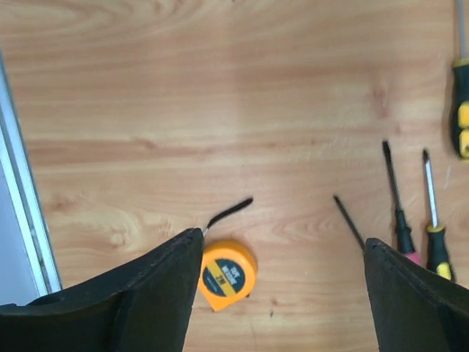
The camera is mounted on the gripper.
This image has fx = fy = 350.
**From the camera's viewpoint, on which side of the tape measure seen at 229,269 is the black-and-yellow screwdriver seen at 467,124 not located: left or right?
[A] right [B] left**
B

**A scan reads the image's pixels row by row starting from the top. Which does it reach first, the black-and-yellow screwdriver seen at 467,124 or the tape measure seen at 229,269?
[A] the black-and-yellow screwdriver [B] the tape measure**
A

**If my eyes are on the tape measure seen at 229,269 and I'm where the camera is, should I glance left or right to spot the black-and-yellow screwdriver seen at 467,124?
[A] left [B] right**
B

